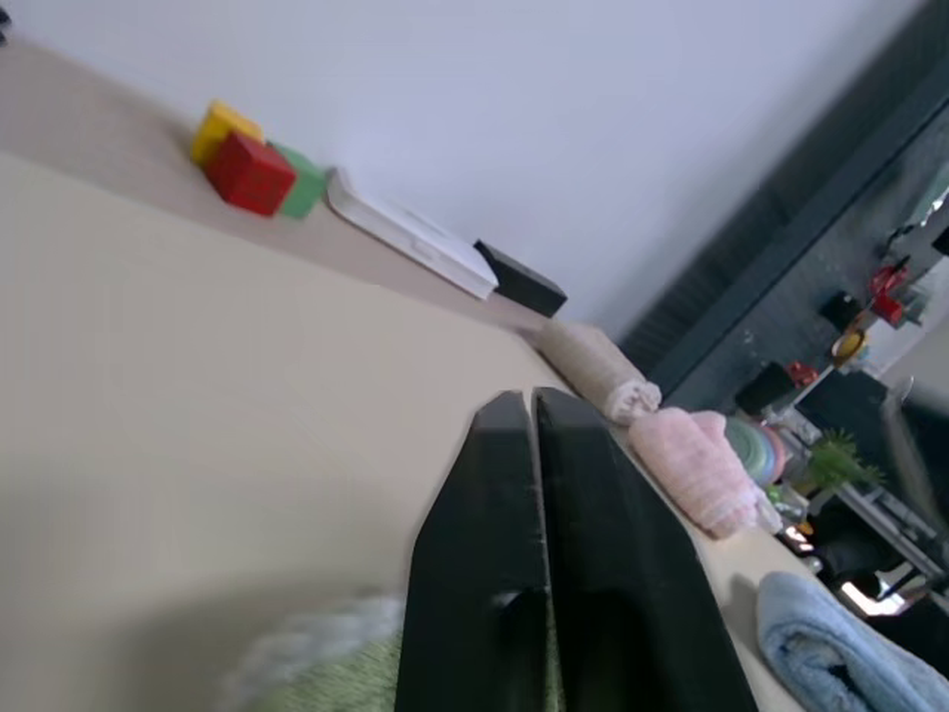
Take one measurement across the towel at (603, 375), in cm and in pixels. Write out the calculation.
True span: about 13.7 cm
Edge pixels: (550, 322), (642, 414)
Apparent span = sqrt((642 - 550)^2 + (414 - 322)^2) = 130 px
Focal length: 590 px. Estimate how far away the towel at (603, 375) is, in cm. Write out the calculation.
Distance from the camera = focal length * true span / apparent span = 590 * 13.7 / 130 = 62.2 cm
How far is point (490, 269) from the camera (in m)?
0.675
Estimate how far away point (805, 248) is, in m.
1.040
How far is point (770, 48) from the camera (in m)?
0.844
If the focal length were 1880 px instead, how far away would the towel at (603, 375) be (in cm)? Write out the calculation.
Distance from the camera = focal length * true span / apparent span = 1880 * 13.7 / 130 = 198.1 cm
